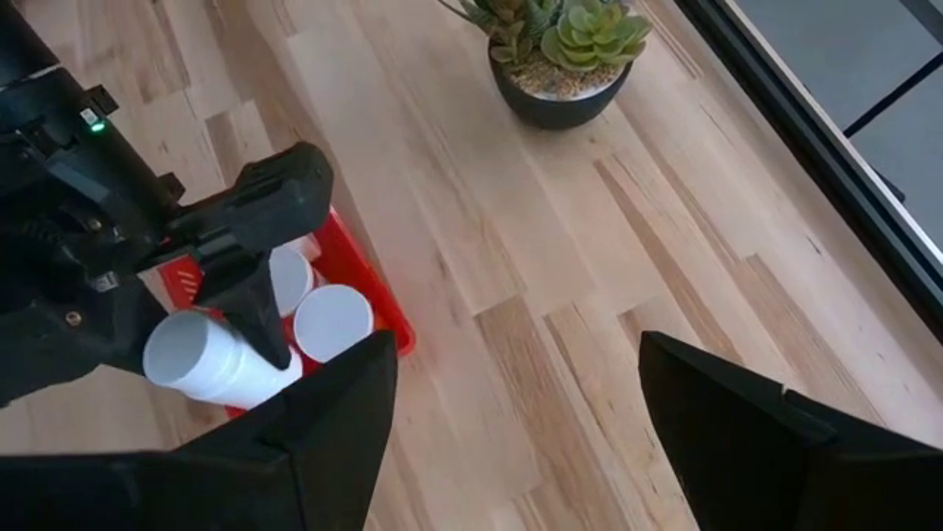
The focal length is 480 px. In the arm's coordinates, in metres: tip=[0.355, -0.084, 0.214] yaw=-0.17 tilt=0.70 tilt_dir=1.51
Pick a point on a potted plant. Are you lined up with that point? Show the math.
Potted plant: pixel (560, 52)
Where the gripper would land if lowered vertically: (526, 405)
Offset right in the image ≈ 0.029 m
Offset up in the image ≈ 0.219 m
Image right, in the arm's axes = (cos(yaw), sin(yaw)) = (cos(-0.17), sin(-0.17)) = (0.986, -0.169)
Image up, in the arm's axes = (-sin(yaw), cos(yaw)) = (0.169, 0.986)
Move = offset right × image right + offset up × image up = 0.029 × (0.986, -0.169) + 0.219 × (0.169, 0.986) = (0.066, 0.211) m
Target = tip + move = (0.355, -0.084) + (0.066, 0.211) = (0.421, 0.127) m
Length of the move = √(0.066² + 0.211²) = 0.221 m
Lined up (within 0.02 m)? 0.221 ≥ 0.02, so no
